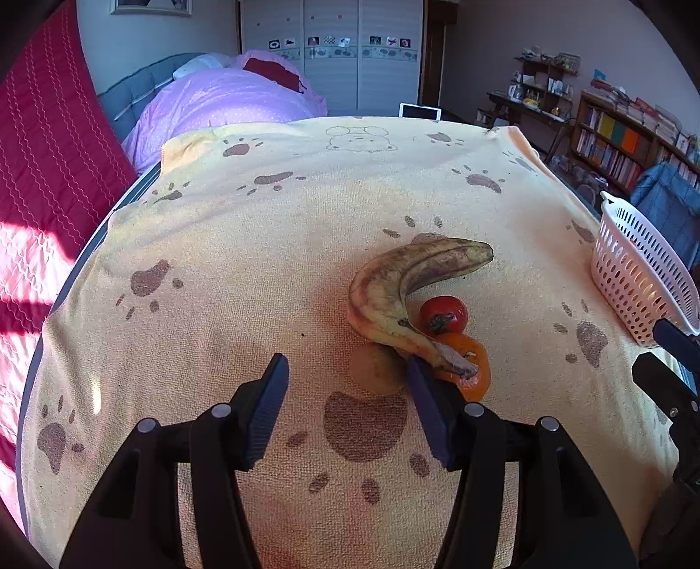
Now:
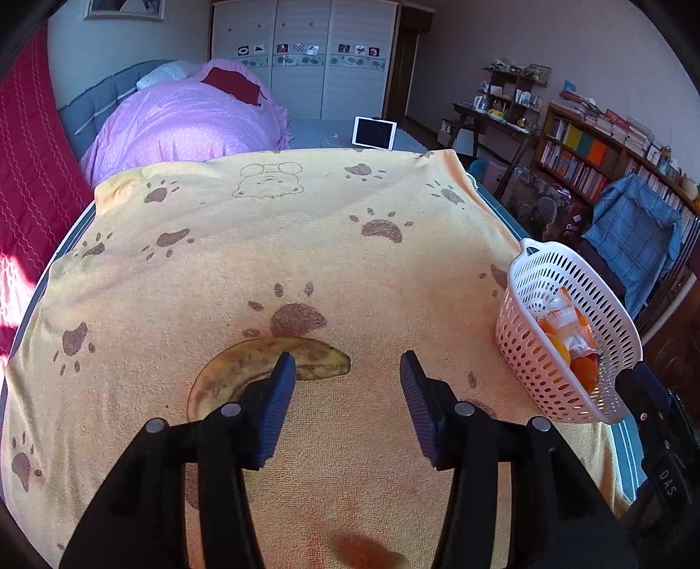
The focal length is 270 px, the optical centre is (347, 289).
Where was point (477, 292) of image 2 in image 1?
[568, 239]
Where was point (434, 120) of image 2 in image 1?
[468, 110]
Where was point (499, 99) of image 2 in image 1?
[532, 88]
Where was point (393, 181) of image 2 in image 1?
[474, 148]
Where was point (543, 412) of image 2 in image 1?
[636, 339]
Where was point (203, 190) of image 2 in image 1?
[292, 144]
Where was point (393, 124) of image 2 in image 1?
[437, 110]
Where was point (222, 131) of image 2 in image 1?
[275, 111]
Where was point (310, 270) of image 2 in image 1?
[435, 206]
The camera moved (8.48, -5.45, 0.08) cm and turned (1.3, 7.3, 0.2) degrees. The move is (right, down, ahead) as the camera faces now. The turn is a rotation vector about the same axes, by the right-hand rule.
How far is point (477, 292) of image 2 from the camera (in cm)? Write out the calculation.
Same point in image 1: (568, 239)
Lens distortion: too large to triangulate
Depth ≈ 25.4 cm
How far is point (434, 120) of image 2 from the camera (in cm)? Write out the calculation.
Same point in image 1: (468, 110)
Lens distortion: too large to triangulate
Depth ≈ 351.0 cm
